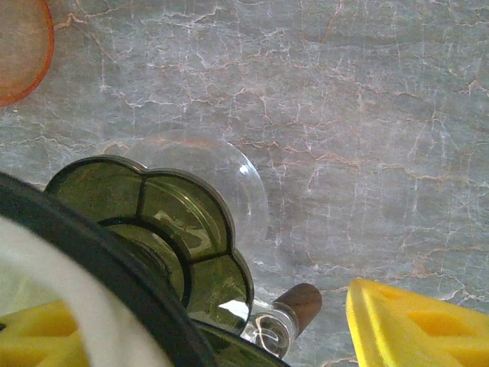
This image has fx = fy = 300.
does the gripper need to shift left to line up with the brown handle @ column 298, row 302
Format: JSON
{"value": false}
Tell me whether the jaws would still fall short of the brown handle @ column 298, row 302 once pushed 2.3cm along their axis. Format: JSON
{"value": true}
